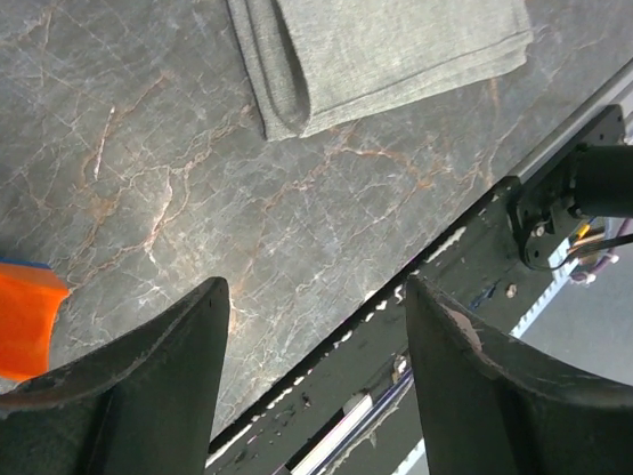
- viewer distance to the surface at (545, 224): 0.412 meters.
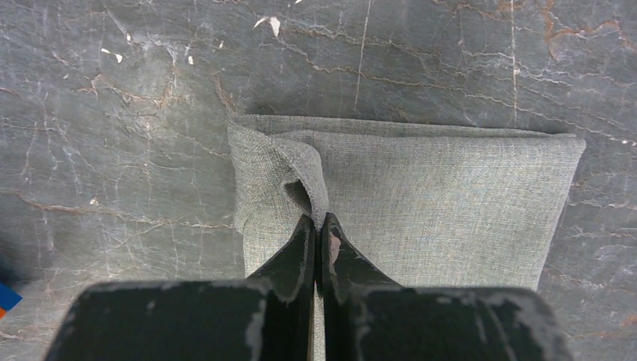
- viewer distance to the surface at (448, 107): 0.173 meters.
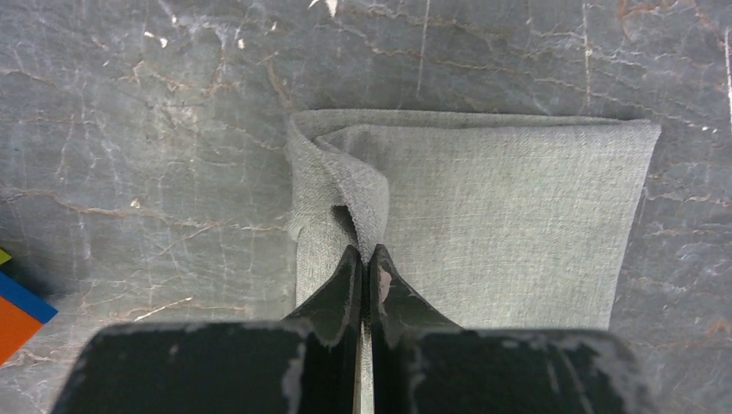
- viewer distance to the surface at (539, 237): 0.210 meters.
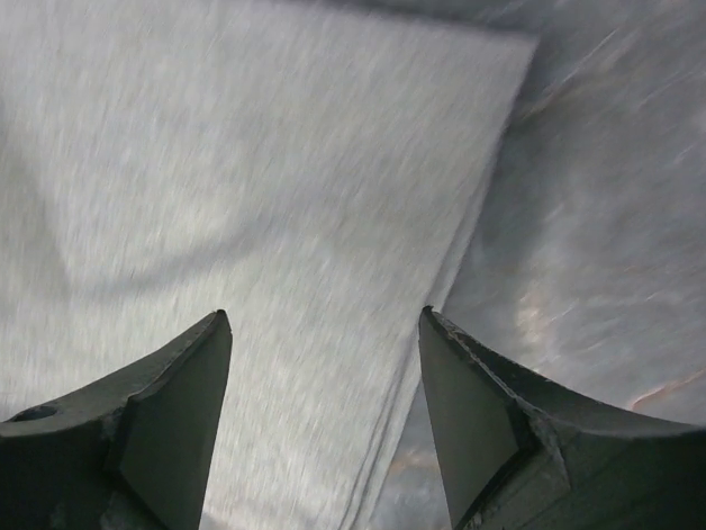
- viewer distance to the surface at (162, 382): 0.089 meters.
